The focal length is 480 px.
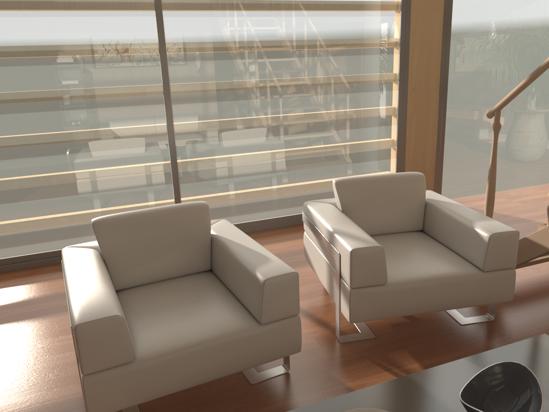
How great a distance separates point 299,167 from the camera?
13.9 feet

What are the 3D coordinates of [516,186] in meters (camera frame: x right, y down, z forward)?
(2.68, -0.22, 5.26)

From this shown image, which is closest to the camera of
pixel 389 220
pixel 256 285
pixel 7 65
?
pixel 256 285

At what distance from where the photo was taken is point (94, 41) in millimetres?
3429

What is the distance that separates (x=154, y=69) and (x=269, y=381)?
2.50 metres

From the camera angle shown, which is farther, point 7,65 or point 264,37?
point 264,37

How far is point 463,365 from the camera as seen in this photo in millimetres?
1777

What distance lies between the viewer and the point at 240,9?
3.72 metres

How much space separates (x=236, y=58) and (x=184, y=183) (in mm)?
1090

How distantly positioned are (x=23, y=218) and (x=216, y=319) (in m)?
2.30

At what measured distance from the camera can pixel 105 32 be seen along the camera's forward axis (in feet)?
11.3

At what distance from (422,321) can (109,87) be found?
8.89ft

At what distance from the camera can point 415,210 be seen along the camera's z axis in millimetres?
2896

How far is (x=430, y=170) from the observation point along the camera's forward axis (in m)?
4.76

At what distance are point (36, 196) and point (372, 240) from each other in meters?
2.58

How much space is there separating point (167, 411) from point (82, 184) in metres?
2.16

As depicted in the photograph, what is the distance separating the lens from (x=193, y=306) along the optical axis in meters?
2.09

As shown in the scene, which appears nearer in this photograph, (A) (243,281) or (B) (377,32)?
(A) (243,281)

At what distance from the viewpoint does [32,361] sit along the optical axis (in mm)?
2438

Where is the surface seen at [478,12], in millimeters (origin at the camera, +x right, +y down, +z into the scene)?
(1941, -1845, 4525)

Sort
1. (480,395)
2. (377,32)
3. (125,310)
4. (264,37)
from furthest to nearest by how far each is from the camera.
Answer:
(377,32), (264,37), (125,310), (480,395)

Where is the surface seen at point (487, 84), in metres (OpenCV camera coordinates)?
(2.13, -1.22, 4.77)

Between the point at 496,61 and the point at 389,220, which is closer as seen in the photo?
the point at 389,220
